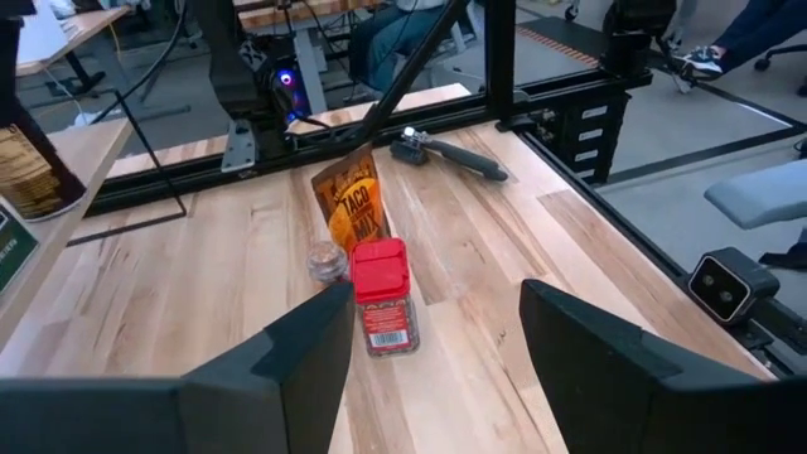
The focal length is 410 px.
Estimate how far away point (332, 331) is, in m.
0.083
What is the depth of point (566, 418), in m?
0.084
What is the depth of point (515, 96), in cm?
66.7
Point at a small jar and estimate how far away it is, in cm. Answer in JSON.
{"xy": [325, 264], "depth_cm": 37.8}
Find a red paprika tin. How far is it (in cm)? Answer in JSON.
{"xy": [380, 264], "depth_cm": 33.1}
